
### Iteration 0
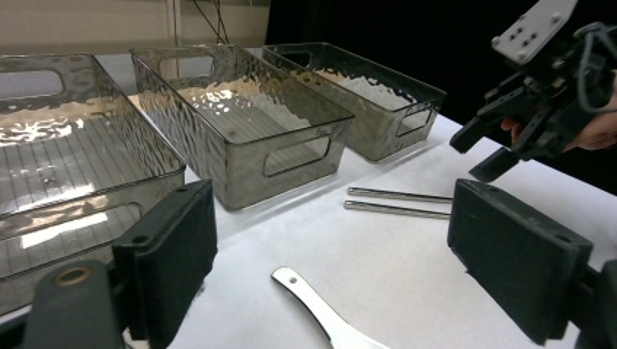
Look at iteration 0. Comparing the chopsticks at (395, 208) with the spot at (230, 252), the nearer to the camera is the spot at (230, 252).

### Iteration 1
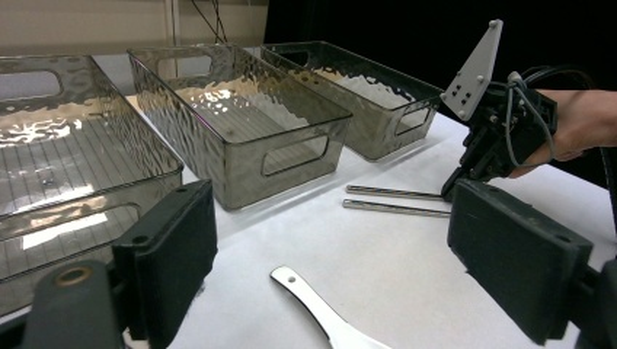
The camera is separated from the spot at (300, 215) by 312 millimeters.
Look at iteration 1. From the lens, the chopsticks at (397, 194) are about 364 millimeters away.
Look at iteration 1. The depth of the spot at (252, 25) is 982 millimeters.

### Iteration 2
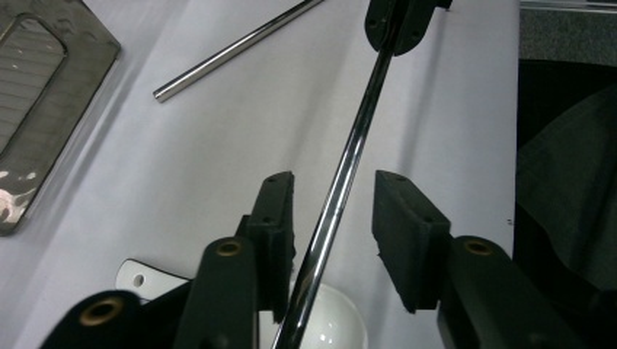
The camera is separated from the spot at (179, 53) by 228 millimeters.

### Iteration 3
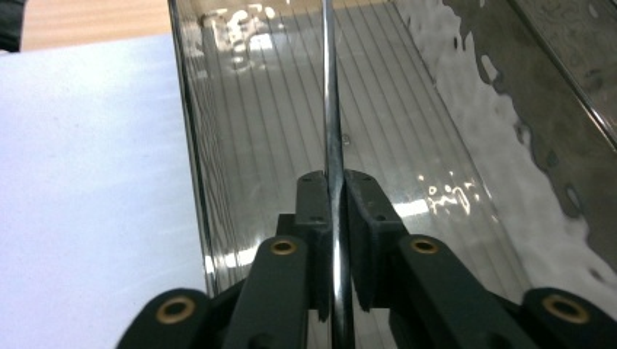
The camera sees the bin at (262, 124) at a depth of 197 millimeters.
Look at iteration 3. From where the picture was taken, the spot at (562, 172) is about 139 millimeters away.

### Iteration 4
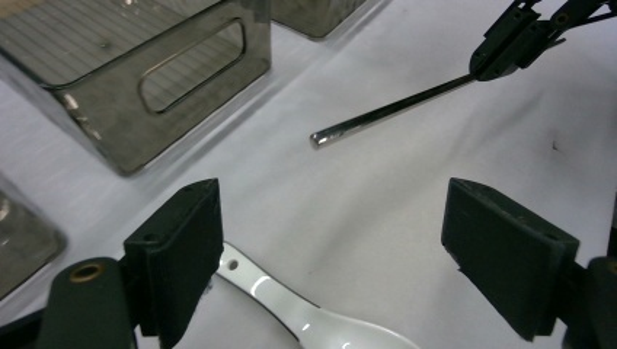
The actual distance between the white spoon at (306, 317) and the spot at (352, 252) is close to 47 millimeters.

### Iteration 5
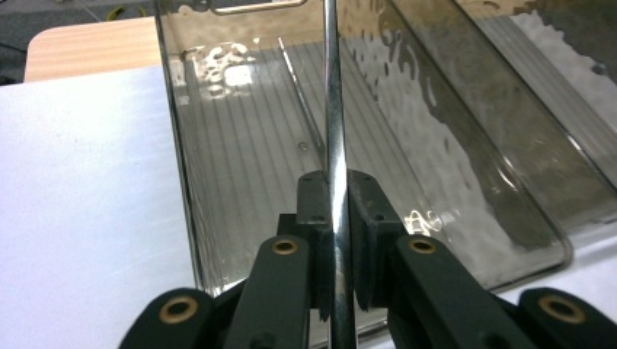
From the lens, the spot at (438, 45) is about 244 millimeters away.
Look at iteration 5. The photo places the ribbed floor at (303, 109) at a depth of 256 millimeters.
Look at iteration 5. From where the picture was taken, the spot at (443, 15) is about 232 millimeters away.
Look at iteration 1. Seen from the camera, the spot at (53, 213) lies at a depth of 176 millimeters.
